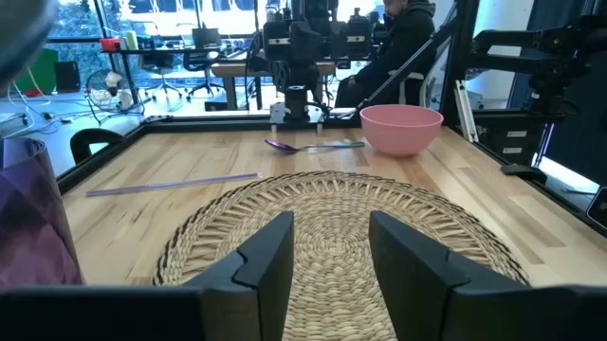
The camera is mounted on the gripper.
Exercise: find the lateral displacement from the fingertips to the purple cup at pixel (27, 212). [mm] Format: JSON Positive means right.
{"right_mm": -205}

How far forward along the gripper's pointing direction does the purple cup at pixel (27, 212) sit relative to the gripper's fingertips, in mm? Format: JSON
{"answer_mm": 94}

